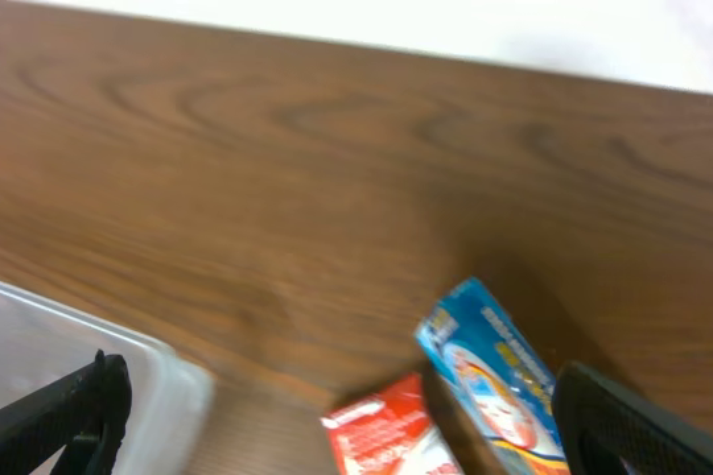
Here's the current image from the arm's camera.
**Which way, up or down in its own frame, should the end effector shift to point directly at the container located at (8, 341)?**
down

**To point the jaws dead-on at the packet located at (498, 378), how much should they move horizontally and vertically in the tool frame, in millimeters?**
right by 80; down by 86

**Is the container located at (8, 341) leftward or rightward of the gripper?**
left

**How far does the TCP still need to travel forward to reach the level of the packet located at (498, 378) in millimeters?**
97

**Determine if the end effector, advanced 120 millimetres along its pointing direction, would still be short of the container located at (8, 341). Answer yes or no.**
Yes.

